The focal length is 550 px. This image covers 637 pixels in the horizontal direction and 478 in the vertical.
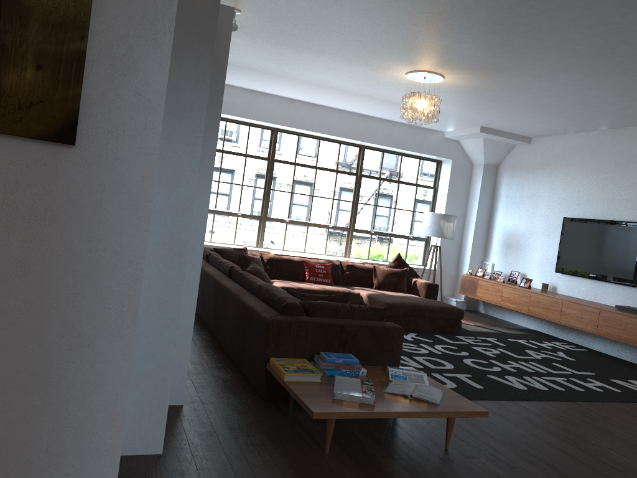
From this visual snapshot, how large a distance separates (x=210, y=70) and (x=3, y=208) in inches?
62.3

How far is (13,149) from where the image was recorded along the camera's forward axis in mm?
1232

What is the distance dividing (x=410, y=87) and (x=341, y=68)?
3.21 ft

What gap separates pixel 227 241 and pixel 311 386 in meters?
5.71

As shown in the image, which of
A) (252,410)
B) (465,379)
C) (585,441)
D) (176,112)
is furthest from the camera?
(465,379)

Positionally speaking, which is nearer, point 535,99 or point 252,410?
point 252,410

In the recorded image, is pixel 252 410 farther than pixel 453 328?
No

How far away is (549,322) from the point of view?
8151mm

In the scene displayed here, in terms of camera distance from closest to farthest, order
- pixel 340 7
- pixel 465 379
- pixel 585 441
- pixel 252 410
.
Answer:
pixel 252 410 < pixel 585 441 < pixel 340 7 < pixel 465 379

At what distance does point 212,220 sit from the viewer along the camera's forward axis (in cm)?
857

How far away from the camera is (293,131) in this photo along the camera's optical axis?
8.81 meters

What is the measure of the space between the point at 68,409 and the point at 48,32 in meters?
0.87

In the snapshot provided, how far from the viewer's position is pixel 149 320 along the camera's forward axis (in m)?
2.62

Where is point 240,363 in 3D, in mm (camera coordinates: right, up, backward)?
(-589, -941, -4163)

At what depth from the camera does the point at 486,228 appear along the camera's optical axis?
9646mm

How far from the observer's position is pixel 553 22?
14.0 feet

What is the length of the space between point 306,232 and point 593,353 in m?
4.54

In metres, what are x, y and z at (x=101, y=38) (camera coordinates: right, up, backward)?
(-0.50, 0.46, -1.28)

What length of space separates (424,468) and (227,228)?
20.4 ft

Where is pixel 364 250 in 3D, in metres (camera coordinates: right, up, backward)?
(0.79, -0.20, -9.57)

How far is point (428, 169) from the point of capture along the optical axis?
9899mm

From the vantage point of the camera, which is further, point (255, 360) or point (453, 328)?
point (453, 328)

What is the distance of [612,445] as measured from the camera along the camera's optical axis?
372 cm
